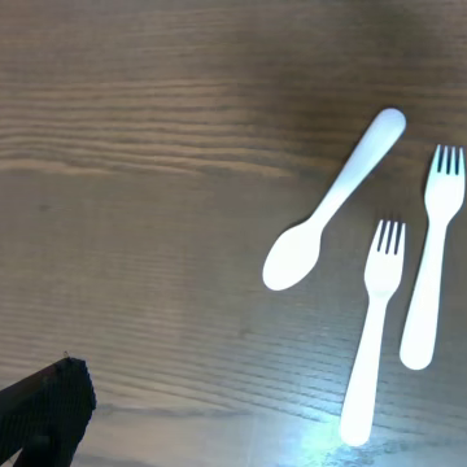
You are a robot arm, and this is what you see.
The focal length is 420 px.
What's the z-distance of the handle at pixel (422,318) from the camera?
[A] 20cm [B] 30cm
B
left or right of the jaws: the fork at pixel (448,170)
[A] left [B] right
B
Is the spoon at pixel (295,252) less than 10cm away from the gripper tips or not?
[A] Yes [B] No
B
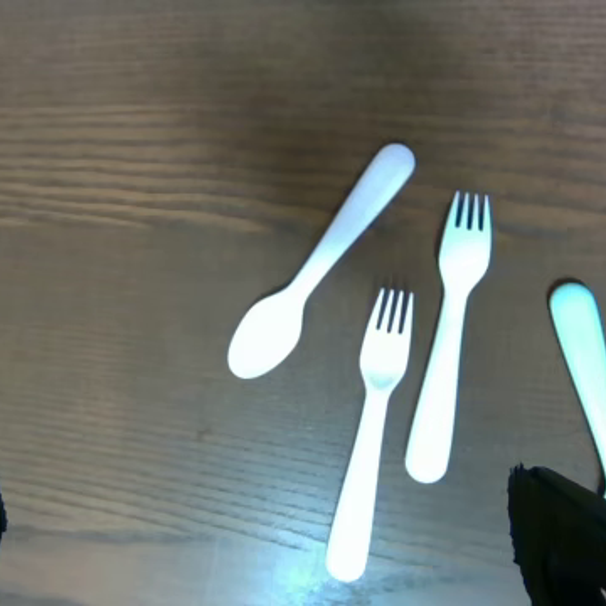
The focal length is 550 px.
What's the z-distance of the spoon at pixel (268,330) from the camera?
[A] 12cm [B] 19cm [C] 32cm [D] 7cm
C
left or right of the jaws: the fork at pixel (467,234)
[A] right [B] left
A
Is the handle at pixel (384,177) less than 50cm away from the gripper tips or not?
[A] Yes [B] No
A
